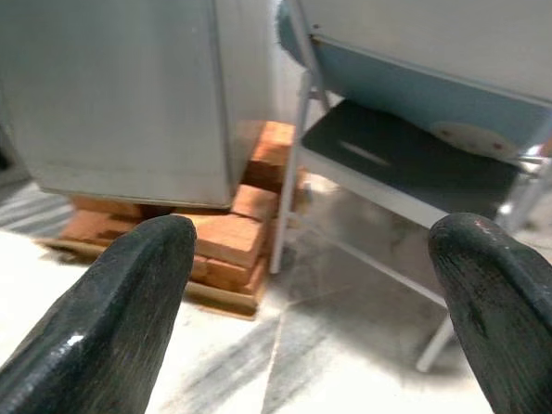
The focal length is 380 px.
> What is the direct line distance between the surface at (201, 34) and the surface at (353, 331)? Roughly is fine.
Estimated: 66cm.
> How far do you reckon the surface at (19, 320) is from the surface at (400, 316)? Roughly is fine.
I get 86cm.
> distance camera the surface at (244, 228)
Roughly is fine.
80cm, roughly.
